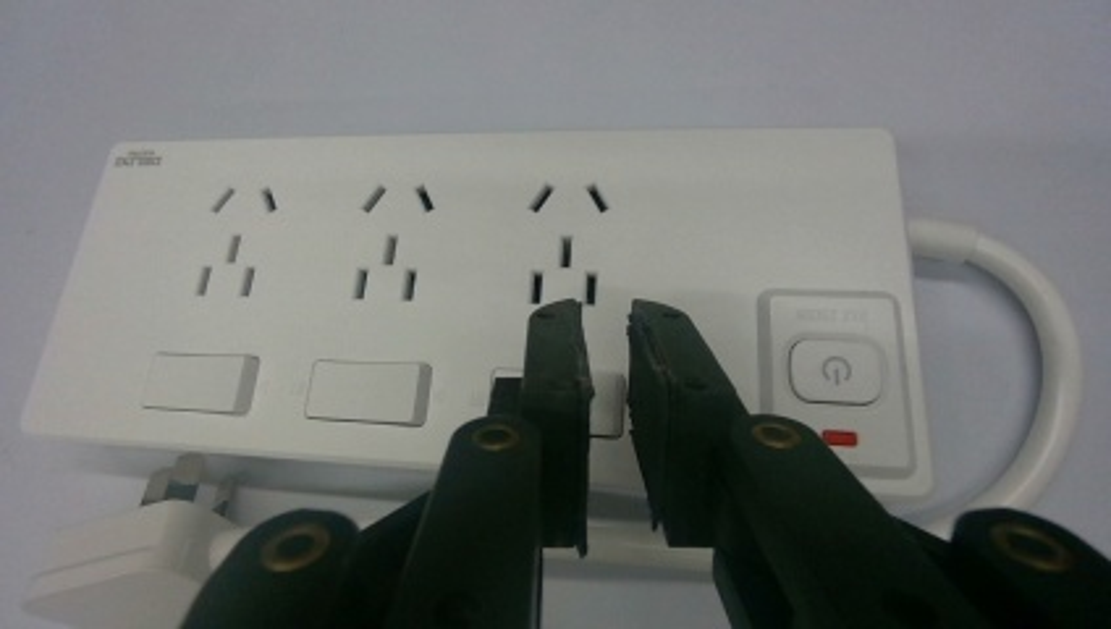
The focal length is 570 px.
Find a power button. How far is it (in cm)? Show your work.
Location: (834, 362)
Opposite edges: (790, 372), (881, 372)
Size in pixels = 881 - 790 = 91 px
Physical size: about 1.8 cm
Distance = focal length * physical size / size in pixels = 570 * 1.8 / 91 = 11.3 cm
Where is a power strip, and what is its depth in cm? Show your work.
Location: (313, 276)
Opposite edges: (58, 315), (913, 315)
Size in pixels = 913 - 58 = 855 px
Physical size: about 21.1 cm
Distance = focal length * physical size / size in pixels = 570 * 21.1 / 855 = 14.1 cm
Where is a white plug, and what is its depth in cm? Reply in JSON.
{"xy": [121, 577], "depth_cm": 11.7}
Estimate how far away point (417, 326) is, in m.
0.135
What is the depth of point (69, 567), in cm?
12.0
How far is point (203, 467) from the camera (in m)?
0.143
